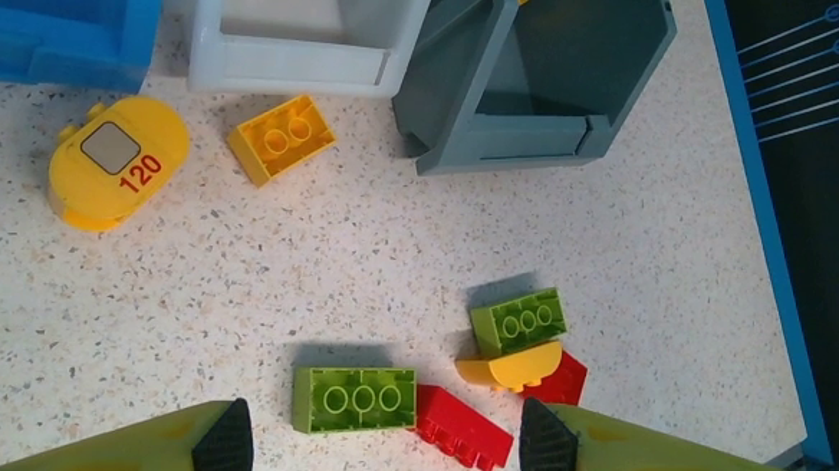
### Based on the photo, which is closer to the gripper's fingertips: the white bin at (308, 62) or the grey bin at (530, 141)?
The white bin.

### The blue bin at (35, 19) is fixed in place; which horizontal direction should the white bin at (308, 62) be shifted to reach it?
Left.

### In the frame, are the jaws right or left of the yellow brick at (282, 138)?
Right.

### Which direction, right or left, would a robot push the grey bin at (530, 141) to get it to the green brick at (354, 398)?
Left.

